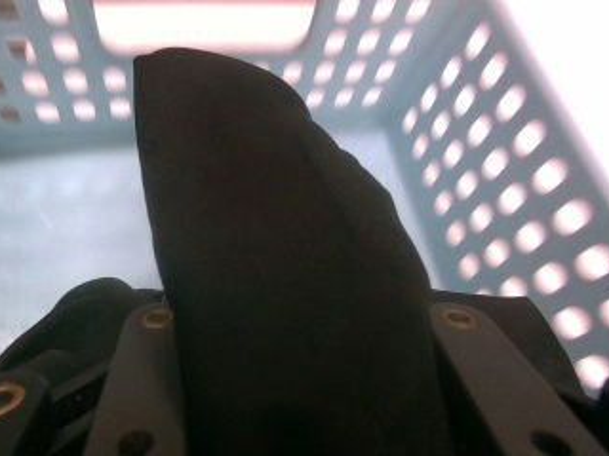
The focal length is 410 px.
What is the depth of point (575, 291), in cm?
13.0
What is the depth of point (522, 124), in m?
0.14
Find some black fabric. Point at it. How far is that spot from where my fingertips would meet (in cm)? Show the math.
Where the fingertips would meet: pixel (280, 255), depth ≈ 11.4 cm
Black fabric: pixel (294, 276), depth ≈ 7.5 cm
Forward = object depth - fingertip depth = 7.5 - 11.4 = -3.9 cm
Right of the fingertips ≈ -0.1 cm
Down from the fingertips ≈ 0.1 cm
Total distance = sqrt(forward^2 + right^2 + down^2) = sqrt((-3.9)^2 + (-0.1)^2 + 0.1^2) = 3.9 cm
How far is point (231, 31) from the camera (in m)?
0.16
